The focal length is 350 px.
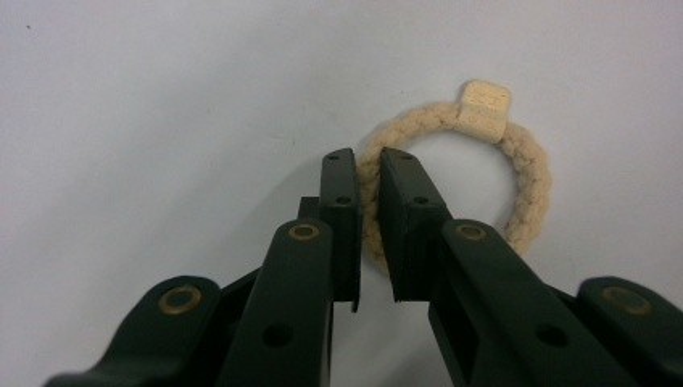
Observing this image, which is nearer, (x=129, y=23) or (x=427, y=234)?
(x=427, y=234)

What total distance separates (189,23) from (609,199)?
0.148m

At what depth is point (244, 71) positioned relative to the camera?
11.6 centimetres

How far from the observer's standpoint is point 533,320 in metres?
0.051

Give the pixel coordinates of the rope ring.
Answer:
(527,173)

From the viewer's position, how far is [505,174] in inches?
4.35

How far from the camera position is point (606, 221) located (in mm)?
109

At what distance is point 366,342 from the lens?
0.114m

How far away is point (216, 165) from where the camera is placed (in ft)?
0.383

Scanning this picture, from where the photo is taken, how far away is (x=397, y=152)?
0.107 metres

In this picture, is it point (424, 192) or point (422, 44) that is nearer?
point (424, 192)

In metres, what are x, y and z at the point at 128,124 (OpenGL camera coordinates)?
(-0.073, 0.023, -0.119)

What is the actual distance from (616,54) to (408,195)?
8.9cm

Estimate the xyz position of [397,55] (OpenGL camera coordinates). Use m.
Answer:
(0.018, 0.045, -0.113)

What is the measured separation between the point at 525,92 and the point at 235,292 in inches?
4.07

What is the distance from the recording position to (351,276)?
8.1 cm

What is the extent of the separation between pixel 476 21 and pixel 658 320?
0.309ft

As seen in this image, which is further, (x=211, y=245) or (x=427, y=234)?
(x=211, y=245)
